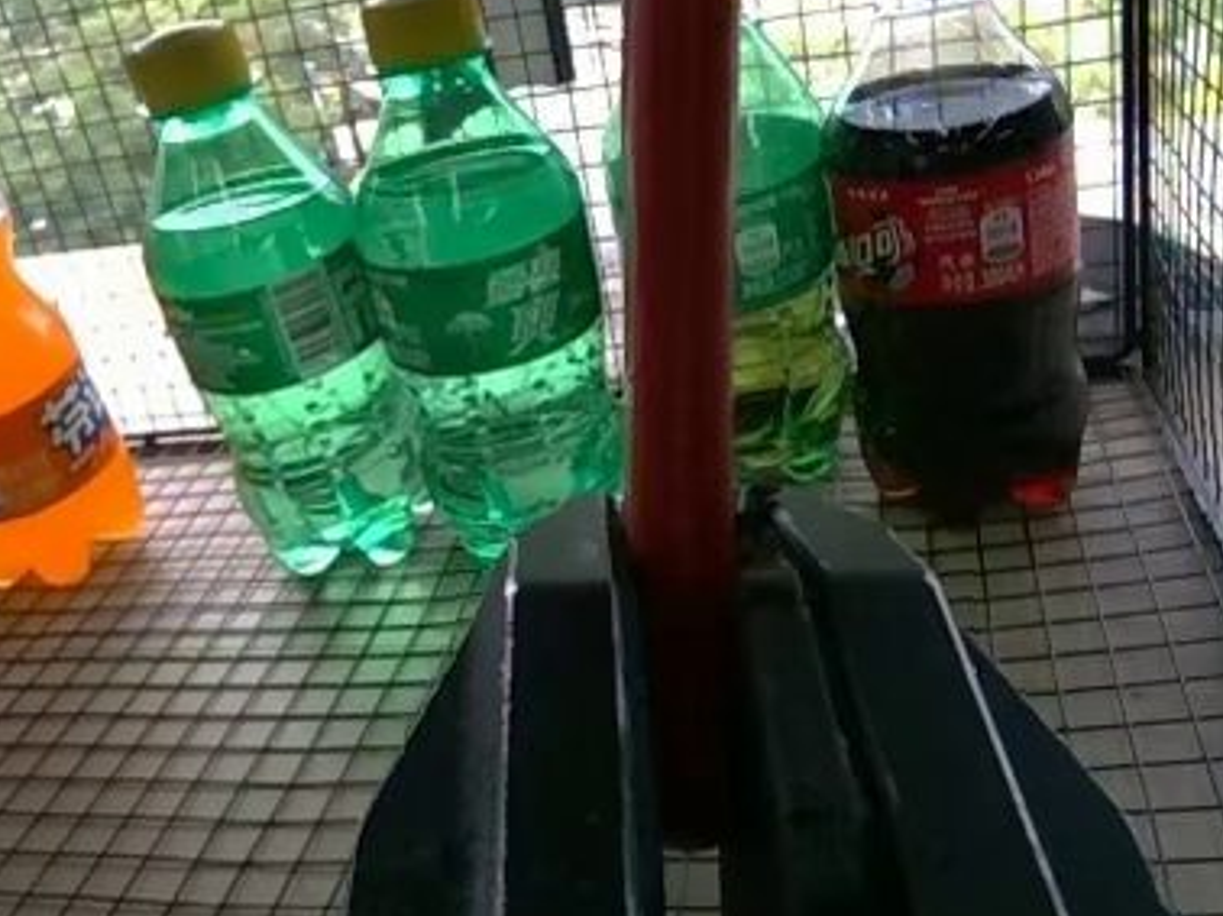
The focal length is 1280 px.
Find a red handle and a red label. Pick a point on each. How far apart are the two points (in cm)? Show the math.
Red handle: pixel (664, 50), depth ≈ 7.4 cm
Red label: pixel (988, 234), depth ≈ 30.1 cm
Difference across the image ≈ 10.0 cm
Depth difference = 30.1 − 7.4 = 22.7 cm
Straight-line distance = √(difference across the image² + depth difference²) = √(10.0² + 22.7²) = 24.8 cm
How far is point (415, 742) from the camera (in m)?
0.07
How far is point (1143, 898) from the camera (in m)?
0.06
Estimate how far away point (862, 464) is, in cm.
36.8
